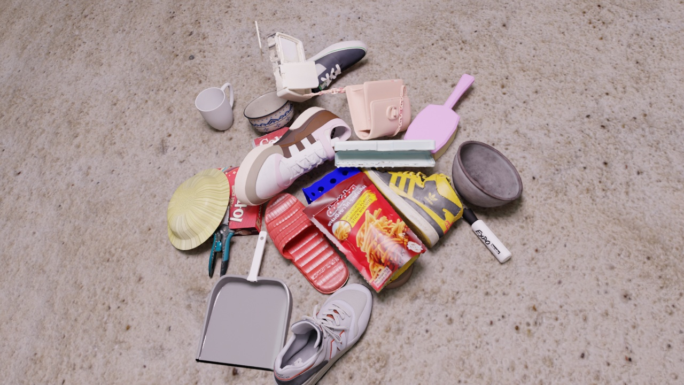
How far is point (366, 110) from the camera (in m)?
1.015
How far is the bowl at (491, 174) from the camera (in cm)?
94.5
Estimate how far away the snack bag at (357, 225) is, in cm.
90.2
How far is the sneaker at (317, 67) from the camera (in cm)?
117.3
